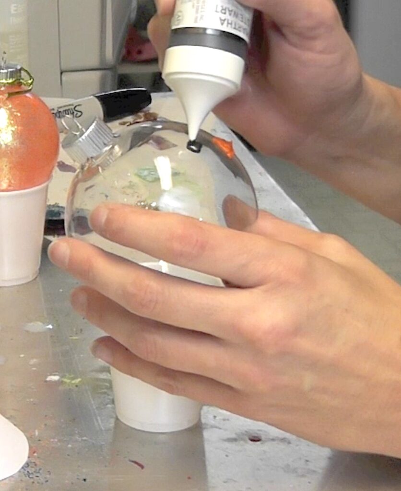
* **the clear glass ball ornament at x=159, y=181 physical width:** 7.9 cm
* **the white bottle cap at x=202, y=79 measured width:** 3.7 cm
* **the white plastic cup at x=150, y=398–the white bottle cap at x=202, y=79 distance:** 13.8 cm
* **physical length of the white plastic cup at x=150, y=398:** 7.1 cm
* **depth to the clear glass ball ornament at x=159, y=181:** 51.2 cm
